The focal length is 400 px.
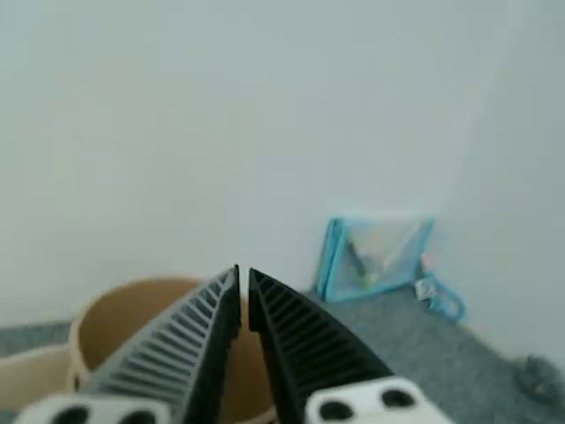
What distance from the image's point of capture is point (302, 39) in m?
0.382

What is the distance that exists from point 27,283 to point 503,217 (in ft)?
1.823

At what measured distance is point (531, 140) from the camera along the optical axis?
1.668 feet

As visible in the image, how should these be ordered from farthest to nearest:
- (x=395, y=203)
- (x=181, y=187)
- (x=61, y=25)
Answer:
1. (x=395, y=203)
2. (x=181, y=187)
3. (x=61, y=25)

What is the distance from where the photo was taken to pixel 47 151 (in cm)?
32.2

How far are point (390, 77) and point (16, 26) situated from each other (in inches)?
14.20

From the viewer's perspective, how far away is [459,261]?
58.9 cm

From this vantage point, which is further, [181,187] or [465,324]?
[465,324]

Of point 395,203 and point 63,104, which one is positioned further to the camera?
point 395,203

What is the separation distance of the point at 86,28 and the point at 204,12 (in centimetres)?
9.1

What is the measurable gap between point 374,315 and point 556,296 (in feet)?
0.703

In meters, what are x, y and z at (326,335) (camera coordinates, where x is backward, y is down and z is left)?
(-0.095, 0.029, -0.011)

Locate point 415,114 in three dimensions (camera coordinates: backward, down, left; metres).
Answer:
(-0.507, -0.128, -0.169)

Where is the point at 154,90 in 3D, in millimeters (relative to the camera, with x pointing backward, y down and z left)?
(-337, -105, 107)

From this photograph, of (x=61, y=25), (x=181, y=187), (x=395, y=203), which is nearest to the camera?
(x=61, y=25)

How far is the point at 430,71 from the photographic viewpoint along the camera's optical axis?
1.597 feet

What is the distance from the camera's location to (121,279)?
1.330ft

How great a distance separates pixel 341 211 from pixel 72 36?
1.141ft

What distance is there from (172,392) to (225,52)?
1.076 ft

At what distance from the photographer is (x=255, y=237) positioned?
1.535 feet

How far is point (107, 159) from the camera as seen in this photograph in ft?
1.144

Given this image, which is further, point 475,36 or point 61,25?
point 475,36

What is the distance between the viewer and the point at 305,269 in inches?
21.15
